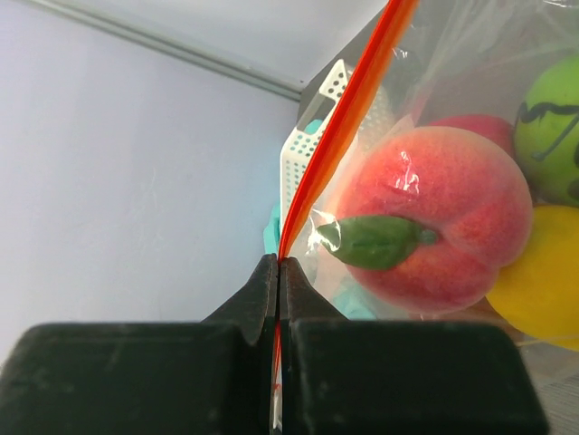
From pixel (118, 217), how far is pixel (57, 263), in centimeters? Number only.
14.9
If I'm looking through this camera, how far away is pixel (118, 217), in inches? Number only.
30.3
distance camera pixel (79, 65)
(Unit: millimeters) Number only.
758
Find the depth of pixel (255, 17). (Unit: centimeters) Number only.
70.6
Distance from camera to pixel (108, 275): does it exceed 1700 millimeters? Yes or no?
no
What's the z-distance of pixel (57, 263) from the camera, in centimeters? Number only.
71.8
